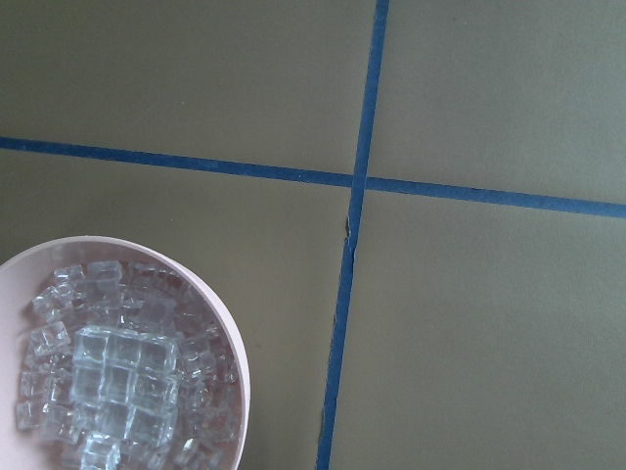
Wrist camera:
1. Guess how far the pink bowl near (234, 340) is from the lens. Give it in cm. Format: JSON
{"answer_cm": 27.4}
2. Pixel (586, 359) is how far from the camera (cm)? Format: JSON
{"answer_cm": 33.8}
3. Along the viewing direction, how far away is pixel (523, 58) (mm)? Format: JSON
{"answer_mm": 348}
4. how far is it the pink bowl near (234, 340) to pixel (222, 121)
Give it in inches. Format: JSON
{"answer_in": 7.4}
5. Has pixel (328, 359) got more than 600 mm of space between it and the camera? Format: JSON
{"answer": false}
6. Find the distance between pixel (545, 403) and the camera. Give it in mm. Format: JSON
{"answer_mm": 340}
